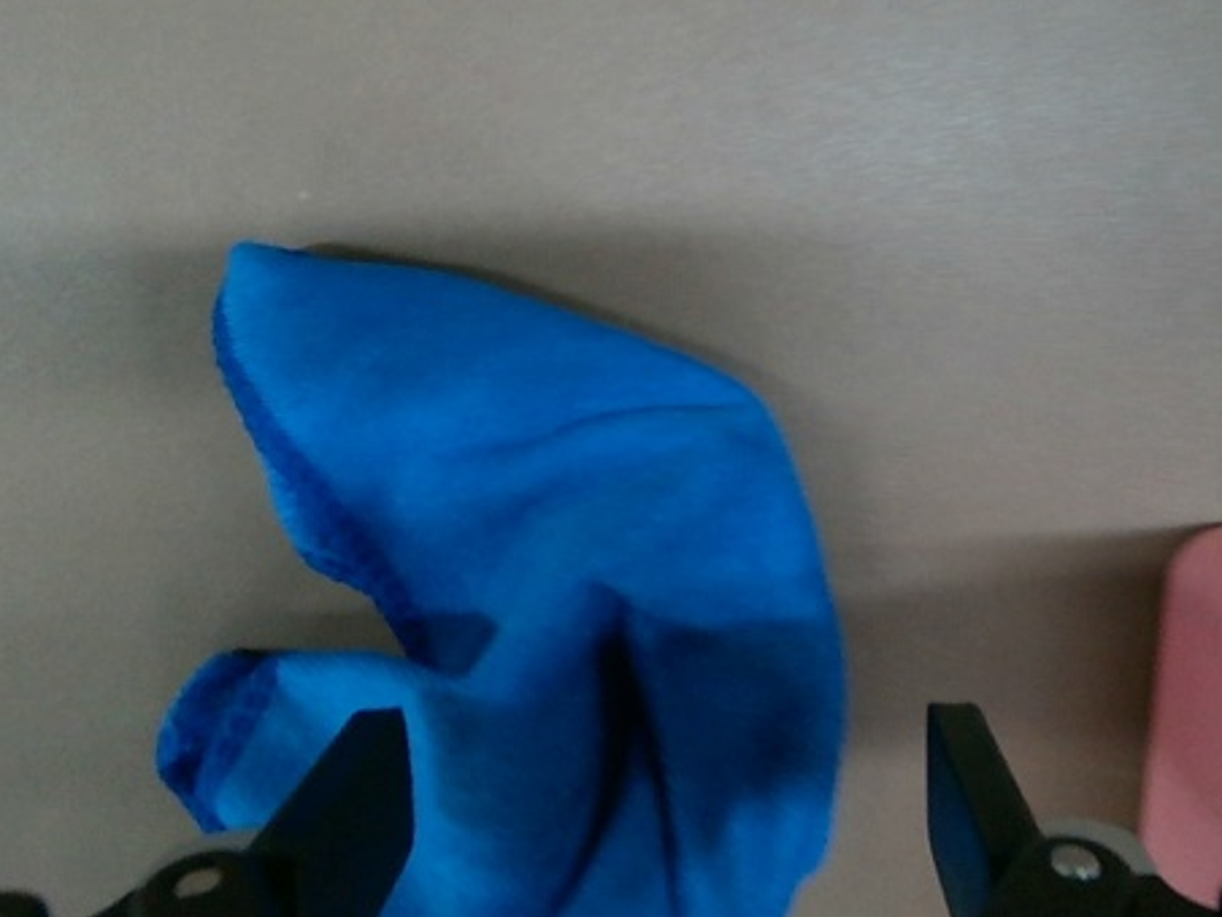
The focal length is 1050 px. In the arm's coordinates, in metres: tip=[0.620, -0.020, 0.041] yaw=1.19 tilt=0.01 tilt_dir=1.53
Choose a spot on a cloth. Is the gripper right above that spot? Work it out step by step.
Cloth: pixel (544, 601)
Spot straight below the gripper: (670, 709)
Gap right in the picture ≈ -0.021 m
Gap up in the picture ≈ 0.018 m
Picture right, in the arm's axes = (cos(yaw), sin(yaw)) = (cos(1.19), sin(1.19)) = (0.372, 0.928)
Picture up, in the arm's axes = (-sin(yaw), cos(yaw)) = (-0.928, 0.372)
Move = gap right * picture right + gap up * picture up = -0.021 * (0.372, 0.928) + 0.018 * (-0.928, 0.372) = (-0.025, -0.013) m
Goal = tip + move = (0.620, -0.020) + (-0.025, -0.013) = (0.595, -0.033) m
Length of the move = sqrt((-0.025)^2 + (-0.013)^2) = 0.028 m
Lined up (within 0.02 m)? 0.028 >= 0.02, so no
